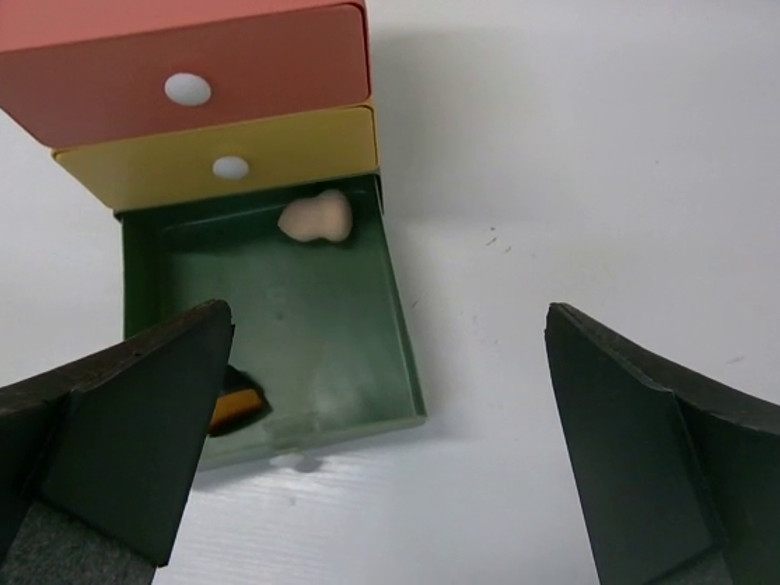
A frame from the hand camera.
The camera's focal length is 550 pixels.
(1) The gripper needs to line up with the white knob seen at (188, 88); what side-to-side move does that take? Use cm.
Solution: My estimate is 10.4 centimetres to the left.
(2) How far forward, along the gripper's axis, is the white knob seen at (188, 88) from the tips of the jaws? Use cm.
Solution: Close to 15.3 centimetres.
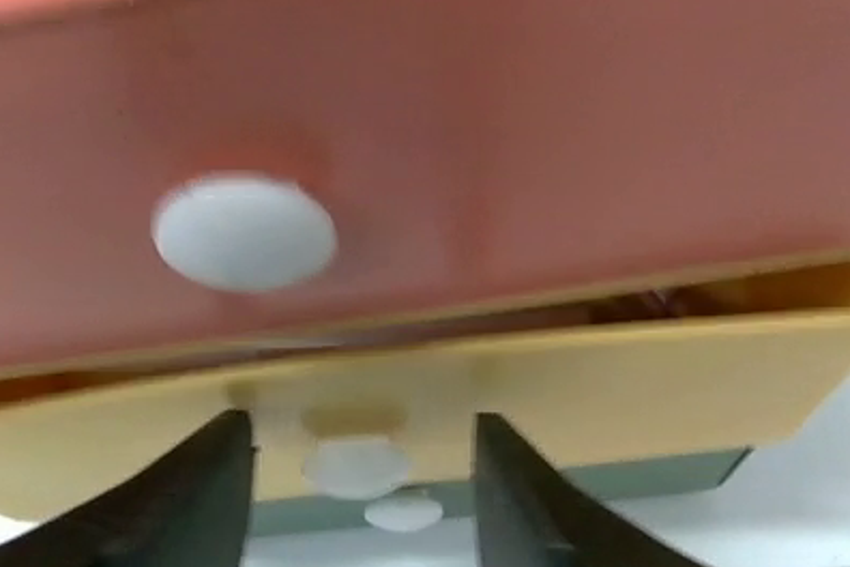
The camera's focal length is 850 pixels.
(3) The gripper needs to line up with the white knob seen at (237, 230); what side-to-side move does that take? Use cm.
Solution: My estimate is 1.3 centimetres to the left.
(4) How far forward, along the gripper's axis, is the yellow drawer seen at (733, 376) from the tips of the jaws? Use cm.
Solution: Close to 0.9 centimetres.
